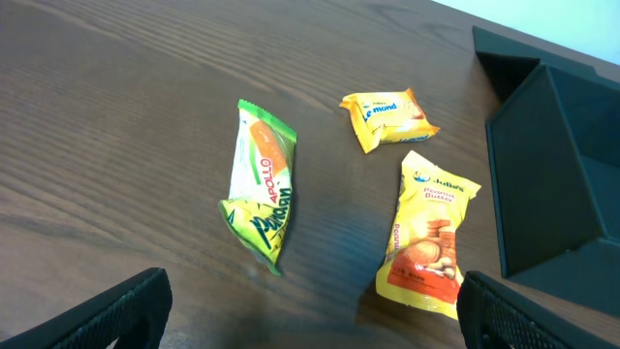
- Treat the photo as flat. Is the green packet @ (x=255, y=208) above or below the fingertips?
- The green packet @ (x=255, y=208) appears above the fingertips in the photo.
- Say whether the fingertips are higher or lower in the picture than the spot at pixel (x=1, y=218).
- The fingertips are lower in the picture.
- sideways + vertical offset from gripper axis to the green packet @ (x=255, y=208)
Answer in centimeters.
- Aligning the claw with the green packet @ (x=255, y=208) in the gripper frame takes 3.5 cm left and 3.3 cm down.
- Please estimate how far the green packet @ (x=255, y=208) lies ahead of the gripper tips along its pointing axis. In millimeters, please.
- It's 96 mm.
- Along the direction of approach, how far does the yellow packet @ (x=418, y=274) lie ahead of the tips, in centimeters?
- Around 8.0 cm forward.
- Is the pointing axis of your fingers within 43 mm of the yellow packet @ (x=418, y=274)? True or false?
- false
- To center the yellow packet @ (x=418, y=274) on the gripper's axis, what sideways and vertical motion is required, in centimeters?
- It's 6.8 cm right and 7.2 cm down in the gripper's frame.
